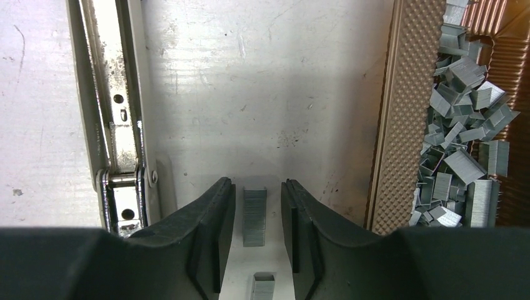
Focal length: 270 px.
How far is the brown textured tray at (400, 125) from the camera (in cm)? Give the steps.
Physical span ~ 1.9 cm
Opposite edges: (380, 112), (425, 119)
Span in the image = sqrt((425 - 380)**2 + (119 - 112)**2) = 46 px
Distance from the camera = focal length * physical span / span in the image = 270 * 1.9 / 46 = 11.2 cm
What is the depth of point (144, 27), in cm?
12.7
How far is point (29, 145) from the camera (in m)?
0.130
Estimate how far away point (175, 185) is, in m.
0.147
